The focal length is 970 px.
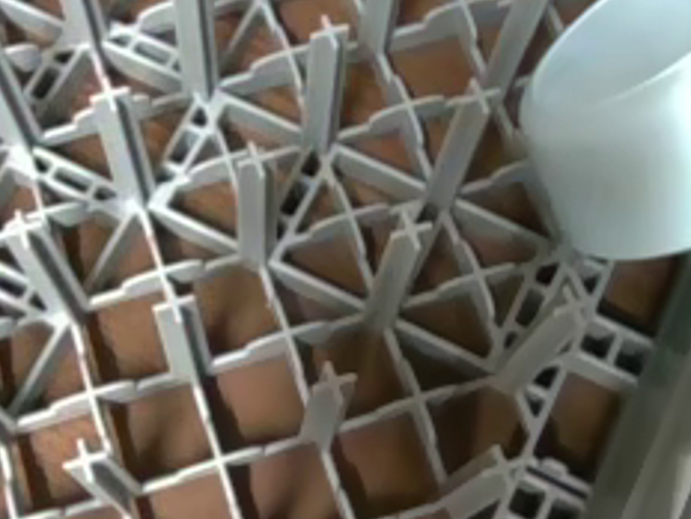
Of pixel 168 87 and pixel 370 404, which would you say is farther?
pixel 168 87

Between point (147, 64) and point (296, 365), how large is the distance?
14.1 centimetres

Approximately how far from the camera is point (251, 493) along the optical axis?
0.35 m

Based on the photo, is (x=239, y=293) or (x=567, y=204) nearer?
(x=567, y=204)

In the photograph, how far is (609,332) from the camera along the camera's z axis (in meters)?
0.38

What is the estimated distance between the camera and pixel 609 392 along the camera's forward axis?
0.38m

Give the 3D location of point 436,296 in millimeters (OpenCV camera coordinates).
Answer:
(33, 15, 377)

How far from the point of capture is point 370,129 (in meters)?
0.40

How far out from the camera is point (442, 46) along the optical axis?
0.42 meters

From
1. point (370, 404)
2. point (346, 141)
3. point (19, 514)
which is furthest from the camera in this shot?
point (346, 141)

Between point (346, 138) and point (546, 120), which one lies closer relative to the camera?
point (546, 120)

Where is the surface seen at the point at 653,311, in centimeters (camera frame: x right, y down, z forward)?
(11.7, 2.1, 38.9)

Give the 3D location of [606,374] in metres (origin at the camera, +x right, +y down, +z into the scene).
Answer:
(0.096, 0.044, 0.375)

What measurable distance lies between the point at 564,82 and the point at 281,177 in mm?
113

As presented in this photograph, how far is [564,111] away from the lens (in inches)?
13.24

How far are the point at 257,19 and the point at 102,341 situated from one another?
154 mm

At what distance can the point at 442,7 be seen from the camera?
0.42 metres

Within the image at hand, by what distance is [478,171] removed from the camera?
40.3 cm

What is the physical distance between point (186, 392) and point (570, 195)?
0.15 metres

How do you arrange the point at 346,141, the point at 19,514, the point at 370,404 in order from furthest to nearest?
the point at 346,141 → the point at 370,404 → the point at 19,514

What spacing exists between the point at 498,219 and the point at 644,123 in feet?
0.30

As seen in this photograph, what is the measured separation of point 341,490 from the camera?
1.145 feet

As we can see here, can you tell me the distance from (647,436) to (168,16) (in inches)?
9.85
